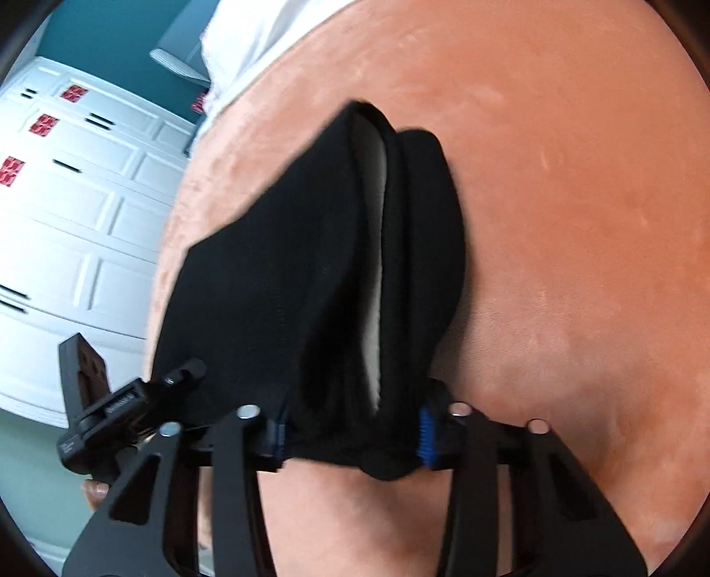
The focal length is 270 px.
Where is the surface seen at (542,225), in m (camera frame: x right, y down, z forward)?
(0.092, -0.031, 0.107)

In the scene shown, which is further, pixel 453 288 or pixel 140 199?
pixel 140 199

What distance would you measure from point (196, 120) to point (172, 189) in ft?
2.38

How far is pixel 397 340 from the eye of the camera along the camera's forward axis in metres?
0.11

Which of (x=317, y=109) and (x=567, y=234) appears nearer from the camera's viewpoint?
(x=567, y=234)

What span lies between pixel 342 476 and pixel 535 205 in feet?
0.60

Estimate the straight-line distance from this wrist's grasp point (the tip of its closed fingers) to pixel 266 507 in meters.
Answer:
0.16

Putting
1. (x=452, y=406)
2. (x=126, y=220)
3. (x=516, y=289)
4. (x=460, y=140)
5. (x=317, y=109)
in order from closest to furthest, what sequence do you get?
(x=452, y=406)
(x=516, y=289)
(x=460, y=140)
(x=317, y=109)
(x=126, y=220)

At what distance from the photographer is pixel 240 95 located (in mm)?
712

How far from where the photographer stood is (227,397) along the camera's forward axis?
0.19 m

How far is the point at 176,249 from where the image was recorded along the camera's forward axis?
0.52 m

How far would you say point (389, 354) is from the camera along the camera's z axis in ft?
0.34

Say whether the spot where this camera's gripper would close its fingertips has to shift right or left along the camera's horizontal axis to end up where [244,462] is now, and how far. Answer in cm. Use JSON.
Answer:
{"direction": "left", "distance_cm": 2.9}

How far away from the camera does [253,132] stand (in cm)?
42.5

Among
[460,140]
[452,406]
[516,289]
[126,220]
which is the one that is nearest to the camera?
[452,406]

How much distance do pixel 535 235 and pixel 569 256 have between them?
20 millimetres

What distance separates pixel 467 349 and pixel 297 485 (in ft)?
0.47

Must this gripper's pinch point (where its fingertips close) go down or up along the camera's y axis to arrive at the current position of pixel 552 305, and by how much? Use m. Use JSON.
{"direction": "up", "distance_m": 0.029}

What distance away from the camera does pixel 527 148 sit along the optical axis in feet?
0.39

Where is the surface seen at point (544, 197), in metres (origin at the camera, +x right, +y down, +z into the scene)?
(0.097, -0.046, 0.108)

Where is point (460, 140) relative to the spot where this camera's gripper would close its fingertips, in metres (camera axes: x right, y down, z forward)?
(0.069, -0.133, 0.019)

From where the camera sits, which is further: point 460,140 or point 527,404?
point 460,140

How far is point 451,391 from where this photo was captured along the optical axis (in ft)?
0.38

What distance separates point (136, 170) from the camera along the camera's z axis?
1.15 meters

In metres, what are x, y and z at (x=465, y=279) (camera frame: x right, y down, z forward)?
(0.056, -0.004, 0.127)

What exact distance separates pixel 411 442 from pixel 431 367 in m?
0.04

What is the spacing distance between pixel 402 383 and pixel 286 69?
0.69m
